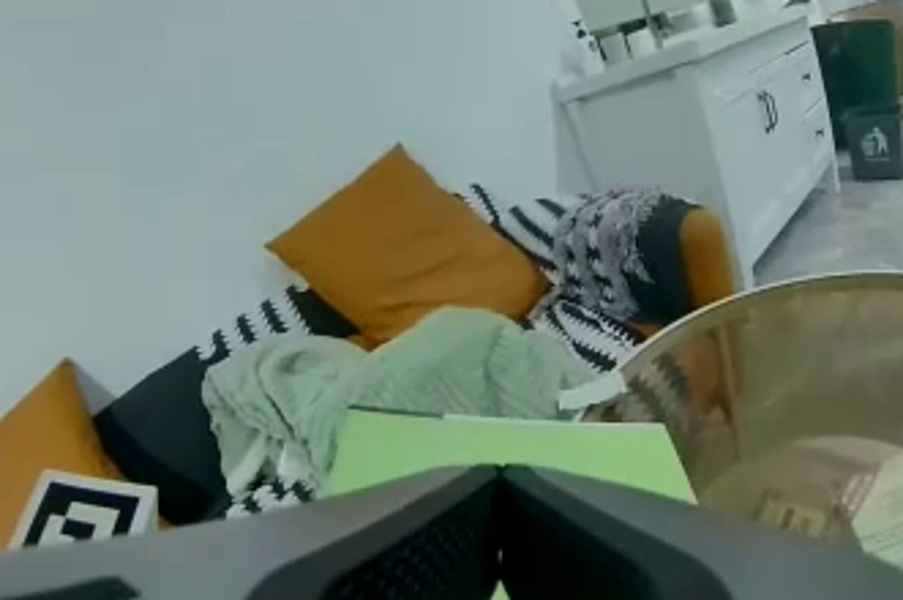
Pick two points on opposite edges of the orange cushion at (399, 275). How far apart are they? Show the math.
Real span ≈ 35.5 cm
Endpoints: (354, 324), (464, 207)
Span in pixels = √((464 - 354)² + (324 - 207)²) = 161 px
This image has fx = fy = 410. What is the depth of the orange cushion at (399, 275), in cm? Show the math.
Depth = focal length × real span / span in pixels = 410 × 35.5 / 161 = 90.4 cm
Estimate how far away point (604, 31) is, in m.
1.549
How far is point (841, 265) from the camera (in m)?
1.103
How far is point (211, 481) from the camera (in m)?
0.731
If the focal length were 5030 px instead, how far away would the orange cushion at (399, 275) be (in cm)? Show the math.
Depth = focal length × real span / span in pixels = 5030 × 35.5 / 161 = 1109.1 cm
